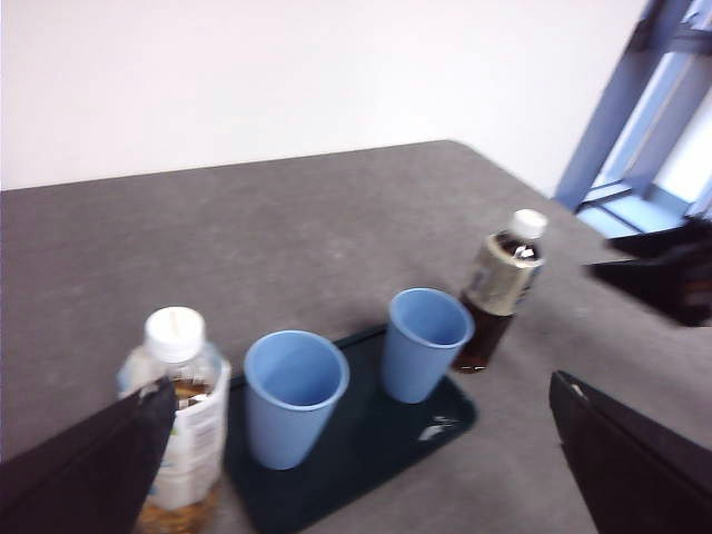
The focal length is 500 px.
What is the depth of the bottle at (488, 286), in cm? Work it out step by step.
Real size ≈ 5.6 cm
Opposite edges: (471, 277), (518, 302)
Size in pixels = √((518 − 471)² + (302 − 277)²) = 53 px
Distance = focal length × real size ÷ size in pixels = 500 × 5.6 ÷ 53 = 52.8 cm
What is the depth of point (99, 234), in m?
0.664
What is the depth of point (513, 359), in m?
0.660
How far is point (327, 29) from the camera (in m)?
0.843
